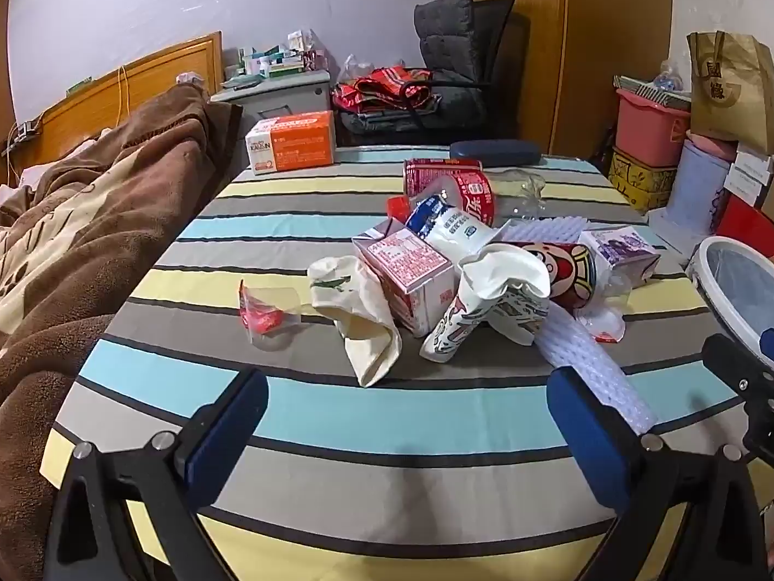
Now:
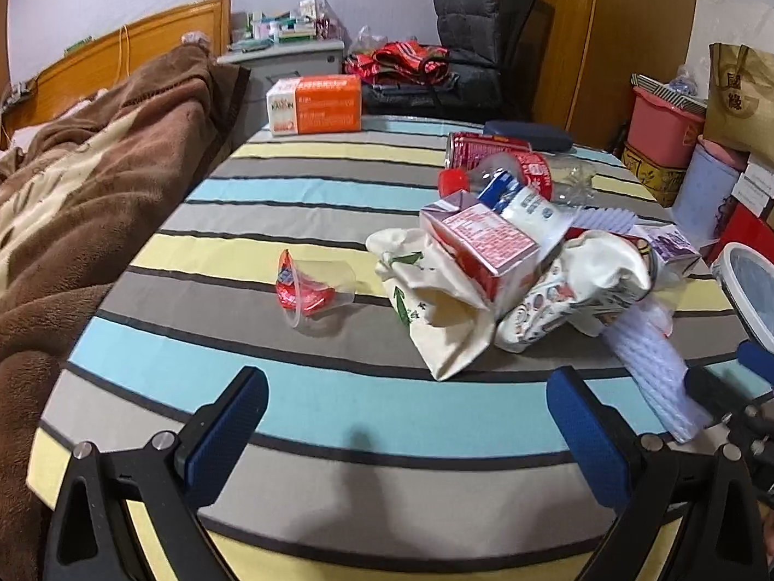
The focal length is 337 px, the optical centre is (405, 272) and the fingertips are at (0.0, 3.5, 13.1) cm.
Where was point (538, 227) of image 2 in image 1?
[458, 245]
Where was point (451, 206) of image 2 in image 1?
[378, 233]
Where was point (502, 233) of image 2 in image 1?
[417, 255]
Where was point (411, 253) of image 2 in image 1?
[340, 277]
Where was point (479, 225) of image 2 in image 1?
[398, 249]
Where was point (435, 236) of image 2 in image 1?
[366, 261]
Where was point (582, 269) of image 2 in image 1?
[476, 283]
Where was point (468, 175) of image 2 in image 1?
[412, 201]
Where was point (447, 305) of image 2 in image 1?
[357, 321]
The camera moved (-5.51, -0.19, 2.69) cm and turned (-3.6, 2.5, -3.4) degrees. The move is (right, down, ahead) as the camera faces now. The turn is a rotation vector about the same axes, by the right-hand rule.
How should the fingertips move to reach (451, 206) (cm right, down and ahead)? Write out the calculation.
Match in image 1: (378, 233)
Lens distortion: small
With the camera's turn undone = (378, 233) rotated by (3.6, -2.5, 3.4) degrees = (366, 209)
Shift in x = 366 − 451 = -85 px
Pixels from centre = 366 − 405 = -39 px
Depth = (focal length × move right − pixels from centre × move ahead) ÷ shift = (337 × (-5.51) − (-39) × 2.69) ÷ (-85) = (-1856.87 − (-104.91)) ÷ (-85) = -1751.96 ÷ (-85) = 20.6 cm
Right of the camera = (x − centre x) × depth ÷ focal length = (451 − 405) × 20.6 ÷ 337 = 2.8 cm
Down from the camera = (y − centre y) × depth ÷ focal length = (206 − 272) × 20.6 ÷ 337 = -4.0 cm
Offset = (right, down, depth) − fingertips = (2.8, -4.0, 20.6) − (0.0, 3.5, 13.1) = (2.8, -7.5, 7.5) cm
Between the fingers? no
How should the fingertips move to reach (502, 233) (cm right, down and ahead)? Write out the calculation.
Match in image 1: (417, 255)
Lens distortion: small
With the camera's turn undone = (417, 255) rotated by (3.6, -2.5, 3.4) degrees = (404, 234)
Shift in x = 404 − 502 = -98 px
Pixels from centre = 404 − 405 = -1 px
Depth = (focal length × move right − pixels from centre × move ahead) ÷ shift = (337 × (-5.51) − (-1) × 2.69) ÷ (-98) = (-1856.87 − (-2.69)) ÷ (-98) = -1854.18 ÷ (-98) = 18.9 cm
Right of the camera ≈ 5.6 cm
Down from the camera ≈ -2.3 cm
Offset = (right, down, depth) − fingertips = (5.6, -2.3, 18.9) − (0.0, 3.5, 13.1) = (5.6, -5.8, 5.8) cm
Between the fingers? no
